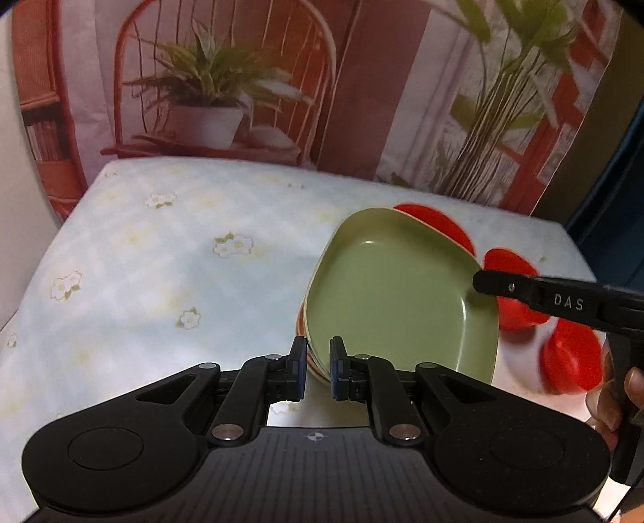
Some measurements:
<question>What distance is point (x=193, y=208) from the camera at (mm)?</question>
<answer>368</answer>
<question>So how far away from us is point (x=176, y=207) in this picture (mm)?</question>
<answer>364</answer>
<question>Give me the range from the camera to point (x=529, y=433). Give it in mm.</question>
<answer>48</answer>
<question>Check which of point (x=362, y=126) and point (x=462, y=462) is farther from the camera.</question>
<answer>point (x=362, y=126)</answer>
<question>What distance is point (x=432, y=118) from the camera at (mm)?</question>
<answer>464</answer>
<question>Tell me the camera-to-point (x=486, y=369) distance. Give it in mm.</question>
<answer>182</answer>
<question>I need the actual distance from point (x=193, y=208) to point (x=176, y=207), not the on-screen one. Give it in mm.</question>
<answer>26</answer>
